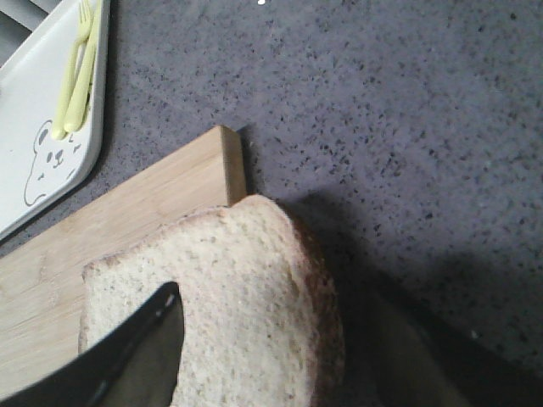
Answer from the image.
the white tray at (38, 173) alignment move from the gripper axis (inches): left 9; down 2
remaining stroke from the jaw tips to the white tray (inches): 11
